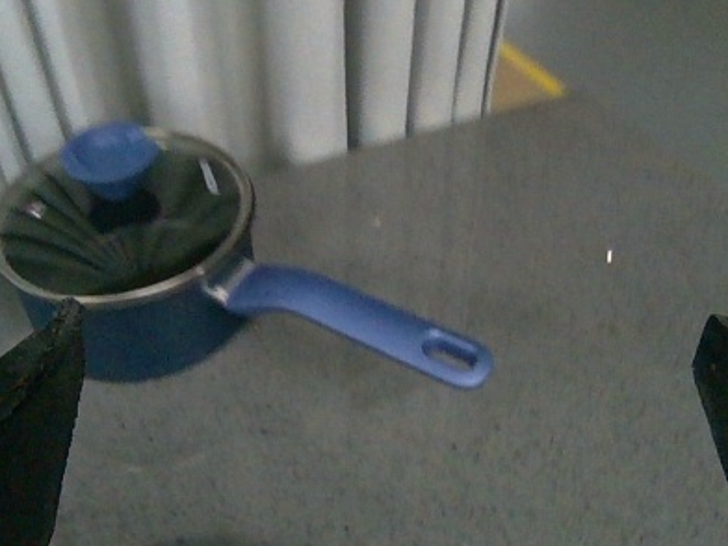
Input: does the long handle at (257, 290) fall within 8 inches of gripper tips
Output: no
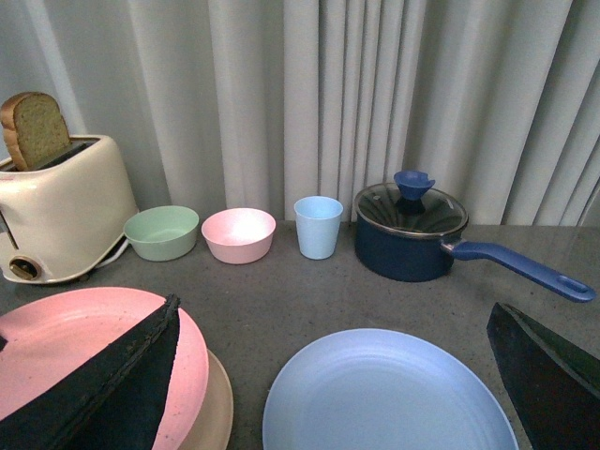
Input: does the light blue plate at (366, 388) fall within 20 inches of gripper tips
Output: yes
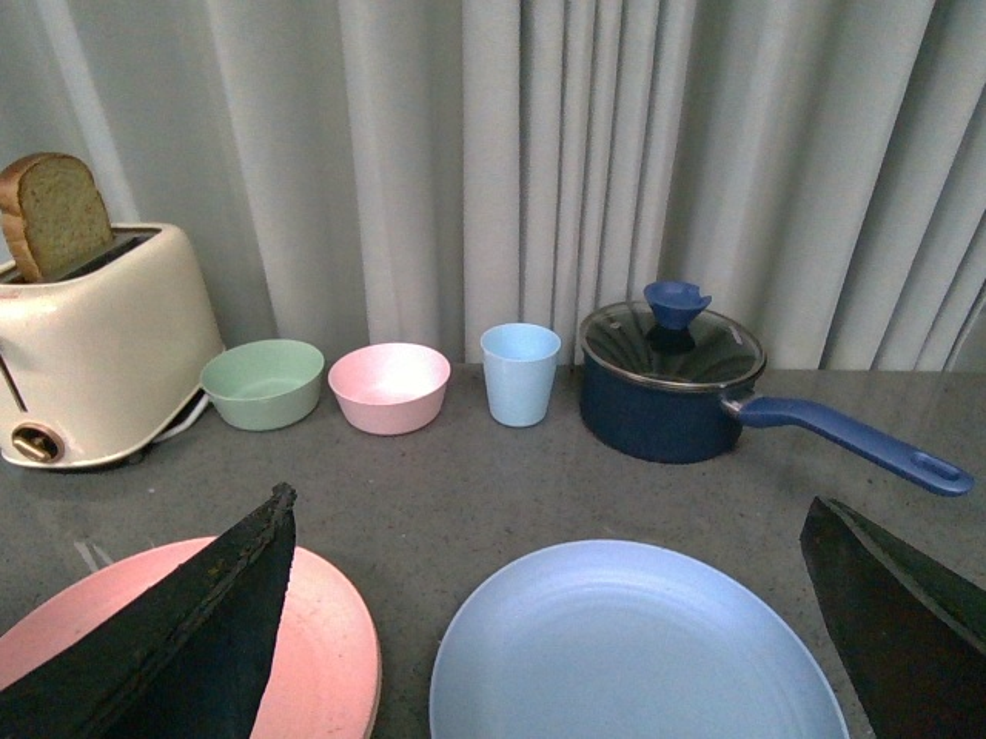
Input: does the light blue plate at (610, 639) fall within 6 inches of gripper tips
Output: no
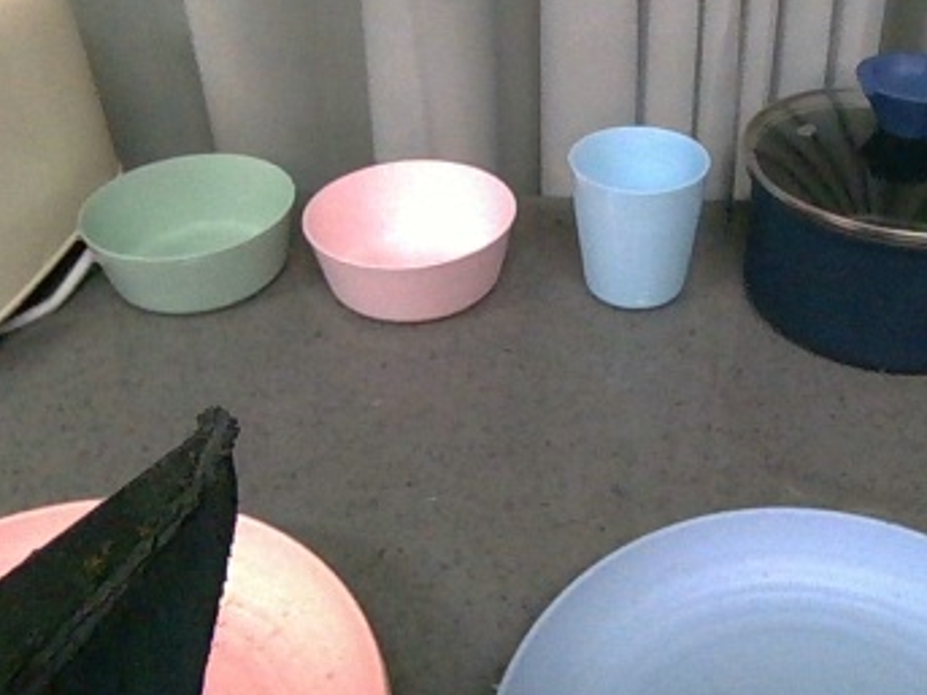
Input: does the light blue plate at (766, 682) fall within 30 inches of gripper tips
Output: yes
